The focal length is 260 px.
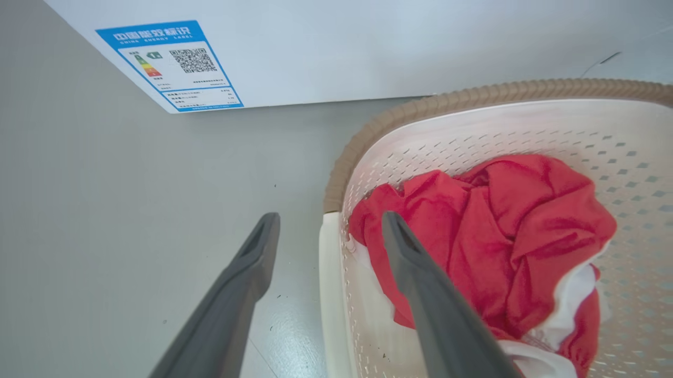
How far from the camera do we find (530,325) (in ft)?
0.578

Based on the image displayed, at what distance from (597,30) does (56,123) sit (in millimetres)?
548

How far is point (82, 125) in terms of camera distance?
282mm

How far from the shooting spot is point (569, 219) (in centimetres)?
17.9

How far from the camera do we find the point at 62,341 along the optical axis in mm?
231

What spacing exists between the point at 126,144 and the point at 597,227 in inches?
17.37

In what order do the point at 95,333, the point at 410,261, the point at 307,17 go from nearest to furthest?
1. the point at 410,261
2. the point at 307,17
3. the point at 95,333

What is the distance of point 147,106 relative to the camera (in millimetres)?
287

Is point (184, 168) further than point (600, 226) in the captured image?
Yes

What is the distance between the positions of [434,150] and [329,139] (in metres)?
0.118

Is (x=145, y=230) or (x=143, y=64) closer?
(x=143, y=64)

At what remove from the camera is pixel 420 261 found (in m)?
0.075

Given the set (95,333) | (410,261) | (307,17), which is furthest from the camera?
(95,333)

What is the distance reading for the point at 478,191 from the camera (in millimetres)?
220

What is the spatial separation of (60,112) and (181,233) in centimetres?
21.3

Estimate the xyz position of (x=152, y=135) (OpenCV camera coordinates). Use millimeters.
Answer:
(-203, -49, 282)

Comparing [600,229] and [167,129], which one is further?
[167,129]

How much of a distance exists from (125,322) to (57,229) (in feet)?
0.421

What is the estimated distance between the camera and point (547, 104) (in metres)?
0.166

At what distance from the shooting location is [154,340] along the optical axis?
0.776 feet

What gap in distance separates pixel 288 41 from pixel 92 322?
1.048 ft

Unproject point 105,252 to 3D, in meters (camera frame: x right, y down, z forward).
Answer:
(-0.235, 0.075, 0.253)

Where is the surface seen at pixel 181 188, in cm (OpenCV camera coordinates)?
(-16.4, 0.9, 27.2)
